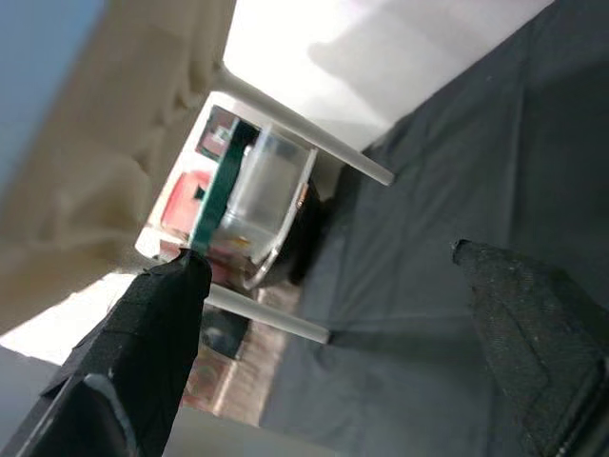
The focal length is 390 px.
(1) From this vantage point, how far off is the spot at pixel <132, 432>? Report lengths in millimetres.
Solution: Around 66mm.
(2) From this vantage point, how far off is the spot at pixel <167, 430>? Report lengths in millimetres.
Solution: Around 77mm.
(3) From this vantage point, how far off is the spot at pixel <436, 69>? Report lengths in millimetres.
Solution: Around 698mm.
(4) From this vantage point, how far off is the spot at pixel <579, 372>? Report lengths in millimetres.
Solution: Around 62mm.
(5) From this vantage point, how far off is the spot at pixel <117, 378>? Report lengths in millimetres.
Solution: Around 61mm.
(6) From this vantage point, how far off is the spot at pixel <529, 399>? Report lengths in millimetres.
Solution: Around 72mm.
